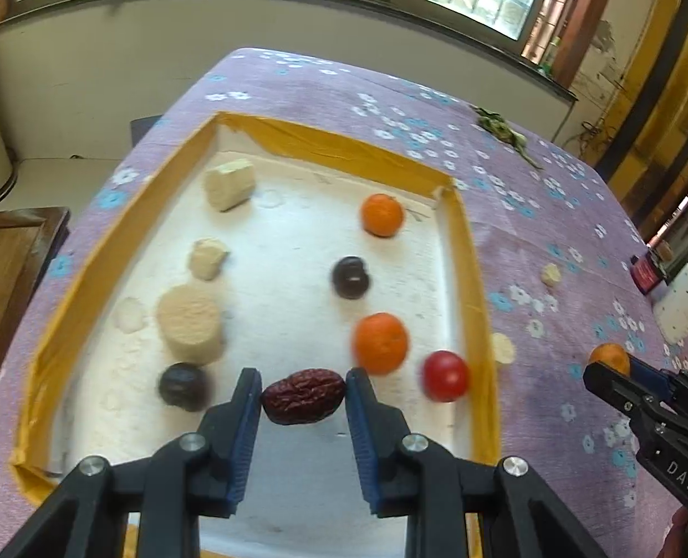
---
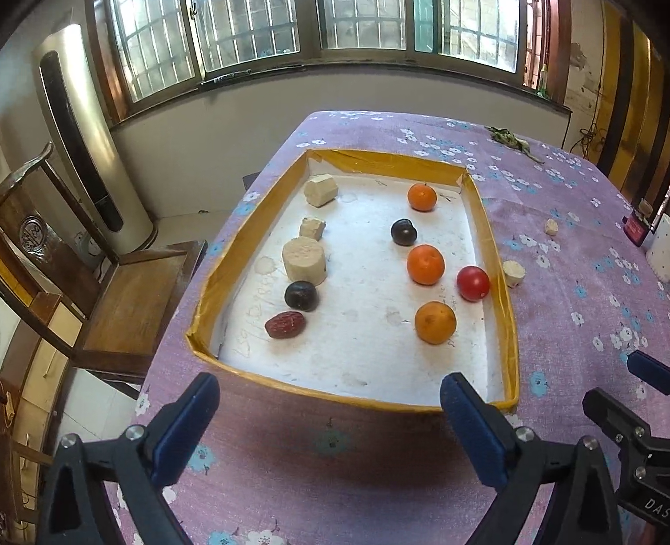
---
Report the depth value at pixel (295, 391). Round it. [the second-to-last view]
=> around 0.11 m
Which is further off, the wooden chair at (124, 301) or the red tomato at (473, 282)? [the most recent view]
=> the wooden chair
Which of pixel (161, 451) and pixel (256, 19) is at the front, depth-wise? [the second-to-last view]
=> pixel (161, 451)
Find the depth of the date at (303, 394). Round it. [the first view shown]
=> around 0.11 m
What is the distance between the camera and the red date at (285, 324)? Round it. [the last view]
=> around 0.20 m
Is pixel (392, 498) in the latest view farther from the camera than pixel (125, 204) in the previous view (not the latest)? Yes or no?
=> no
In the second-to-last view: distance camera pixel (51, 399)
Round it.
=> around 0.11 m
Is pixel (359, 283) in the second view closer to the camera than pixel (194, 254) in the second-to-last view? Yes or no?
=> no
